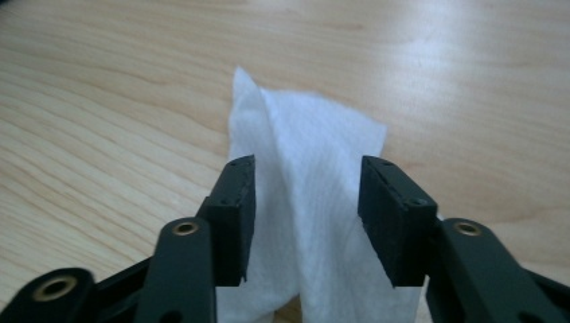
need distance the crumpled white tissue seen at (x=303, y=135) to point (x=234, y=229)
[A] 6.2 centimetres
[B] 9.3 centimetres

[A]

in the picture how much farther away the crumpled white tissue seen at (x=303, y=135) is than point (x=355, y=255)
[A] 3.2 centimetres
[B] 5.0 centimetres
[C] 2.0 centimetres
[D] 7.8 centimetres

[A]

Along the viewing direction, how far away is point (x=410, y=307)?
[A] 11.5 centimetres
[B] 8.1 centimetres

[B]

How far is point (x=452, y=72) from where the picture was taken?
[A] 16.5 centimetres
[B] 9.6 centimetres

[A]

Of point (x=234, y=229) and point (x=464, y=45), which one is farther from the camera?
[A] point (x=234, y=229)
[B] point (x=464, y=45)

[B]

Depth check: is point (x=67, y=154) in front of point (x=23, y=30) from the camera's point of view?
[A] Yes
[B] No

[A]

Give me the direct distance from point (x=355, y=255) to point (x=67, y=154).
[A] 23.0 centimetres
[B] 13.4 centimetres
[C] 7.8 centimetres
[D] 4.5 centimetres

[B]

